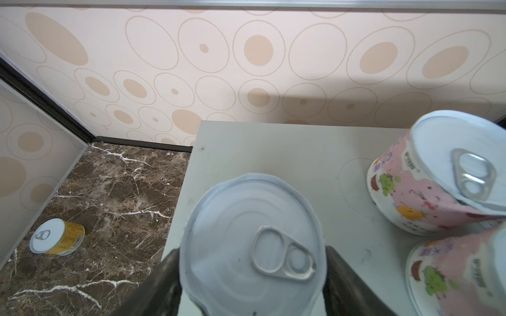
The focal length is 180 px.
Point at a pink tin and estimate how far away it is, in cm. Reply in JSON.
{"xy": [436, 184], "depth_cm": 11.0}
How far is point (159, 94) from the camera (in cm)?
48.3
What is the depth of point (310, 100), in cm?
42.9
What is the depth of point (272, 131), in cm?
20.7
